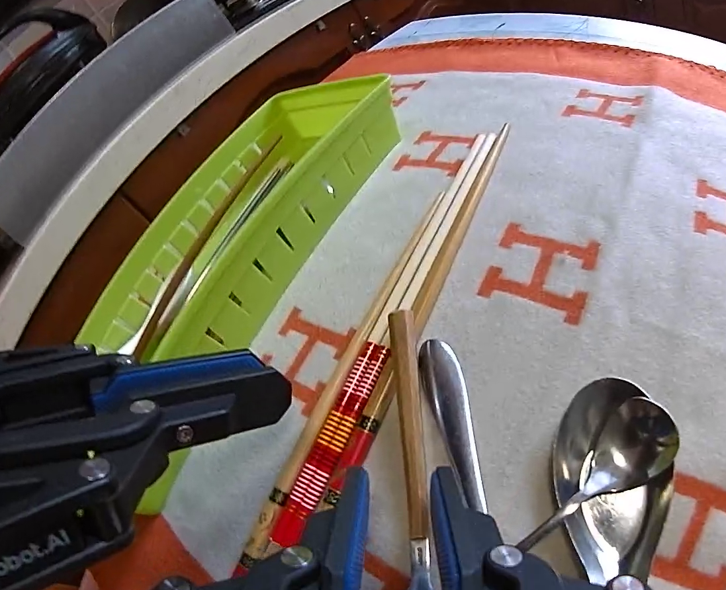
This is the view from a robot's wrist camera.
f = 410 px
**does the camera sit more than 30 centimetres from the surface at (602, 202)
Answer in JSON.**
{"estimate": false}

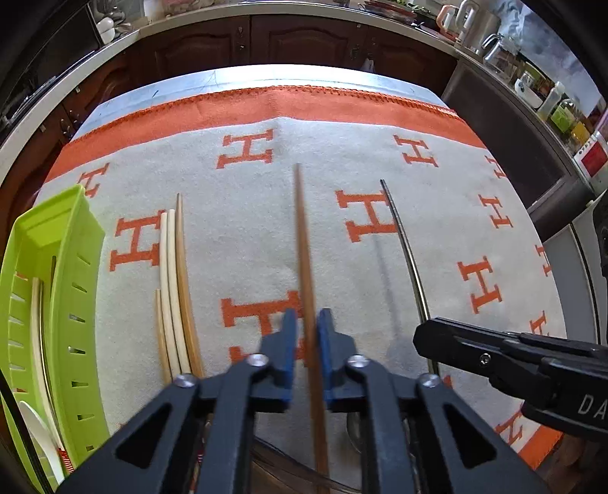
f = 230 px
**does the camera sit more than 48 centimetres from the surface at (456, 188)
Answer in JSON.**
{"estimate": false}

